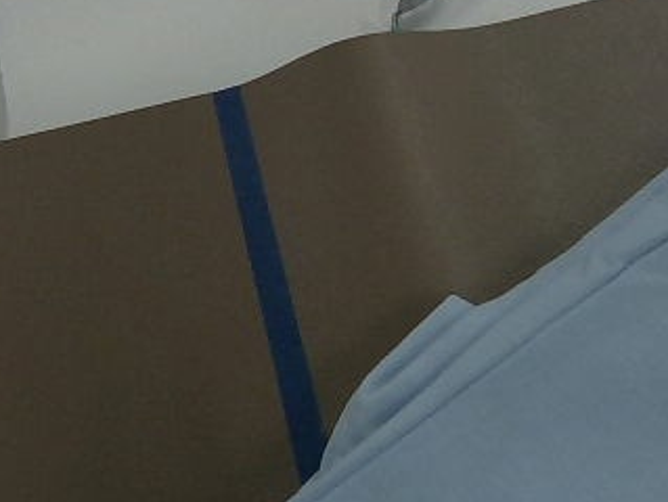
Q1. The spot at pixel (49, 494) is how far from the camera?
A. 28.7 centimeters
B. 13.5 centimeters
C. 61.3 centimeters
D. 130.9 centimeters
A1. A.

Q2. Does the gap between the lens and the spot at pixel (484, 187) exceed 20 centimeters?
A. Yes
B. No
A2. A.

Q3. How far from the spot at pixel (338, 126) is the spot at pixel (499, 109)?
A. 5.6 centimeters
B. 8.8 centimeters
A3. A.

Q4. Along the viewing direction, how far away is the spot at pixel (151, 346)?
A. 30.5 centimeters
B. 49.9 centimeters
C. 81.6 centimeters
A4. A.

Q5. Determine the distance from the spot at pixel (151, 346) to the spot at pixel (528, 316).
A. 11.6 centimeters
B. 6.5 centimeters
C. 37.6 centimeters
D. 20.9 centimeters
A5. A.

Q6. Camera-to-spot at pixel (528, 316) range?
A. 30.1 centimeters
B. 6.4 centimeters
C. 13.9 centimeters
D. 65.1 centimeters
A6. A.

